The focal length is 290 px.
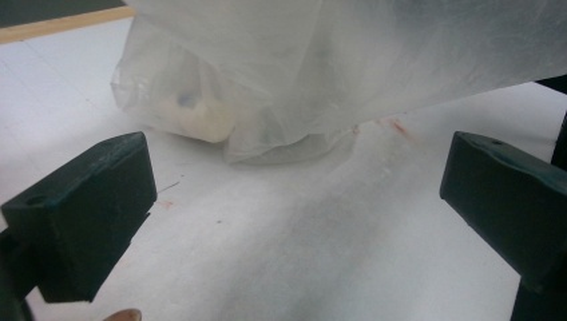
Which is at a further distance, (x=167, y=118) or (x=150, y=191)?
(x=167, y=118)

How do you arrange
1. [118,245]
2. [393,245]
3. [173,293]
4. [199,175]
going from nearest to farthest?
[118,245] → [173,293] → [393,245] → [199,175]

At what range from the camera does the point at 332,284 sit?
16.3 centimetres

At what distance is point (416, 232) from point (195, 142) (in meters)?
0.17

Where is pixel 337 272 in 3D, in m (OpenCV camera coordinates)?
(0.031, 0.065, 0.168)

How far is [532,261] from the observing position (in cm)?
6.1

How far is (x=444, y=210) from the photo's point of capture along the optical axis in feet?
0.68

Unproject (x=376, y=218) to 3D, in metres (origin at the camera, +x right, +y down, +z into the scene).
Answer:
(0.063, 0.039, 0.197)

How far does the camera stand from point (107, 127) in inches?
9.16

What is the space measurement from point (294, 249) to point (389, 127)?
155 mm

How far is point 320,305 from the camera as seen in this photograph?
6.09 inches

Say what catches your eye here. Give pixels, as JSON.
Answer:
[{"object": "bag", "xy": [334, 68]}]

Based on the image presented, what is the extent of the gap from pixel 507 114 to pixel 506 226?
0.31 m

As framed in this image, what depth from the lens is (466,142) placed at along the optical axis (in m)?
0.08

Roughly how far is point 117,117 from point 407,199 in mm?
241

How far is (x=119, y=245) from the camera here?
2.79 inches

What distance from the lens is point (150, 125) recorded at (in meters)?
0.24

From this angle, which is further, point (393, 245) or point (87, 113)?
point (87, 113)
